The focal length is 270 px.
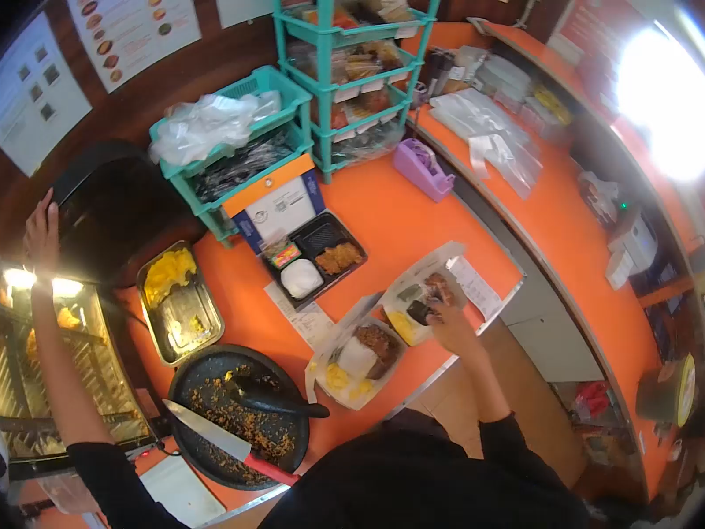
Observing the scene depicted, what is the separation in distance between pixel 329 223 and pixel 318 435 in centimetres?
53.2

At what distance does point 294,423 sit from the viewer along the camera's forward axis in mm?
505

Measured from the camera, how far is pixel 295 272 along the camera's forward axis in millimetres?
628

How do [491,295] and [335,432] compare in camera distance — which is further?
[491,295]

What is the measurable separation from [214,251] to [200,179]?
0.255m

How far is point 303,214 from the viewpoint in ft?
2.148

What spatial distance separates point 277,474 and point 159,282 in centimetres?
57.1

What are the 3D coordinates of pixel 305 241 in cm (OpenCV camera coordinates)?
(-11.9, -5.9, 68.3)

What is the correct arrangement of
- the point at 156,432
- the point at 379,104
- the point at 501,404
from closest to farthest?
the point at 501,404 < the point at 156,432 < the point at 379,104

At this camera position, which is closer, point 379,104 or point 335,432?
point 335,432

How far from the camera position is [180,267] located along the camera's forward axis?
2.093ft

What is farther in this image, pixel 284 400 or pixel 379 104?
pixel 379 104

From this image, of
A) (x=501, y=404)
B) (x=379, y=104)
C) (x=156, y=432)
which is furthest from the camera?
(x=379, y=104)

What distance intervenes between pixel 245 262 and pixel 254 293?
0.095m

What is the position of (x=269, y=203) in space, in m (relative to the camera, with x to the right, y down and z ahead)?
(-0.190, -0.140, 0.590)

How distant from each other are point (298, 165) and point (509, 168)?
64.3 centimetres

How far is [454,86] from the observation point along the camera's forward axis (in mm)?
795

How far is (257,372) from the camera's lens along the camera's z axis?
0.541m

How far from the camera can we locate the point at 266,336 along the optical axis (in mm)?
590

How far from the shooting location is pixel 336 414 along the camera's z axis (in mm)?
545

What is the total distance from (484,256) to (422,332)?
1.538 feet

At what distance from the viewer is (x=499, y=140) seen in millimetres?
714

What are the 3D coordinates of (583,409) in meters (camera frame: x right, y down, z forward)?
(1.407, 0.864, 1.007)
